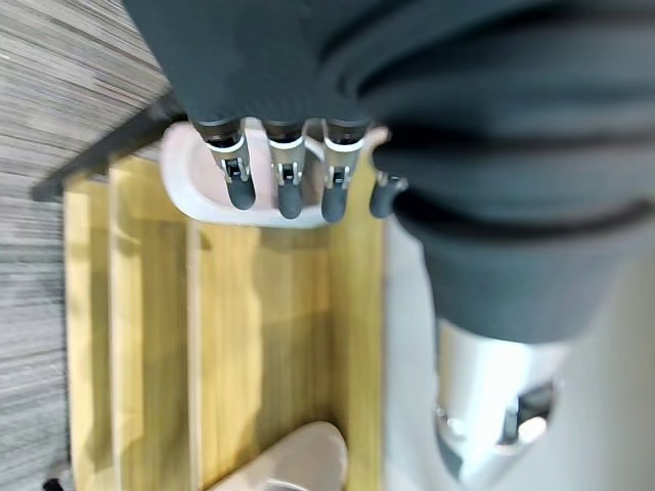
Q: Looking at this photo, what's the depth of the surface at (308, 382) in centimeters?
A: 38.2 centimetres.
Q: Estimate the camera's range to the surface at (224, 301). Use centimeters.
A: 28.5 centimetres.
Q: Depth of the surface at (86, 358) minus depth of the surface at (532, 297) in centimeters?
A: 42.0 centimetres.
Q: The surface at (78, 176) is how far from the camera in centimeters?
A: 39.9 centimetres.
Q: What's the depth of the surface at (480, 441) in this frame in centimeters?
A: 10.8 centimetres.
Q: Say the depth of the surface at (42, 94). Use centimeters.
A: 51.4 centimetres.
